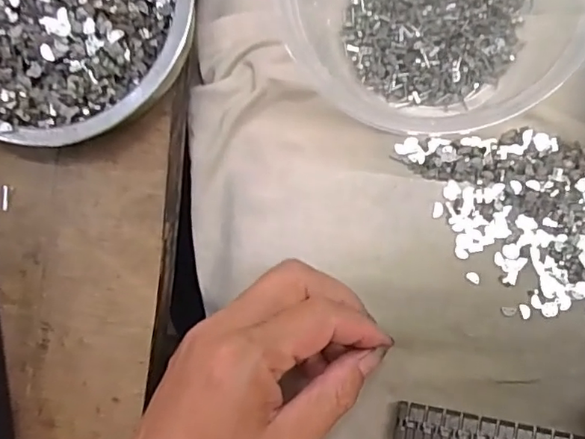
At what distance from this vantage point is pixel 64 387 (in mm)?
260

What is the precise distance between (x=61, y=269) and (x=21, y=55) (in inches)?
3.70

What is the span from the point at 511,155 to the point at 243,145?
0.13 metres

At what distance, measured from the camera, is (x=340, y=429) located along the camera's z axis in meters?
0.26

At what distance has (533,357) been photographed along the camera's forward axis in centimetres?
23.8

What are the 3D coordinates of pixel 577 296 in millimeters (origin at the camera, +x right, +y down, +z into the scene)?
(130, 35, 234)

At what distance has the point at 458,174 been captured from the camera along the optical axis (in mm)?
254

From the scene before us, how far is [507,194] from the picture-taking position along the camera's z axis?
24.5 cm

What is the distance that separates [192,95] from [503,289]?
177 mm

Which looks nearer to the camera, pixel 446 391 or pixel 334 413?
pixel 334 413

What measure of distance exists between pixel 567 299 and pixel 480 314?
4.0 centimetres

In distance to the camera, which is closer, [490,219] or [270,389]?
[270,389]

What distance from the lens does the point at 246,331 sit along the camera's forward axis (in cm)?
20.7

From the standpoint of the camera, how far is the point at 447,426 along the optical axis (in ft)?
0.77

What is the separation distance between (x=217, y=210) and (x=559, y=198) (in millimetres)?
170

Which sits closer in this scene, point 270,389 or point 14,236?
point 270,389

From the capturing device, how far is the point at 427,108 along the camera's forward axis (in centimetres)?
26.3

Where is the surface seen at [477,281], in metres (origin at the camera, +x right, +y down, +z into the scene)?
(0.087, 0.029, 0.246)

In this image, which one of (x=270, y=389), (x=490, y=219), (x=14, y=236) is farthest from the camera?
(x=14, y=236)

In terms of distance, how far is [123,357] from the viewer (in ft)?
0.84

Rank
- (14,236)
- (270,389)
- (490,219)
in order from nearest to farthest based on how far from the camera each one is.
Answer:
(270,389) < (490,219) < (14,236)

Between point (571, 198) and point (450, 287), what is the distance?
68mm

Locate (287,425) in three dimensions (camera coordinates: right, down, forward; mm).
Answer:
(-1, 80, 212)
